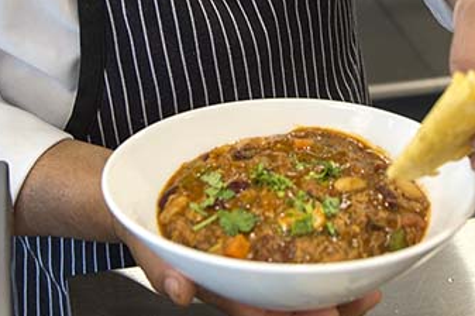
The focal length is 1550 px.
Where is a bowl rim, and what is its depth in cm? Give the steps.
Location: (262, 264)
Edges: (105, 191), (460, 227)
Size in pixels = sqrt((460 - 105)^2 + (227 - 191)^2) = 357 px
Real size: about 22.2 cm
Depth = focal length * real size / size in pixels = 1550 * 22.2 / 357 = 96.4 cm
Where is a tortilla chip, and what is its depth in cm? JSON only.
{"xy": [451, 126], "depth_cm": 98.0}
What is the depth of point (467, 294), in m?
1.206
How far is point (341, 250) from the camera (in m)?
1.003
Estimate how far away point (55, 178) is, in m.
1.209
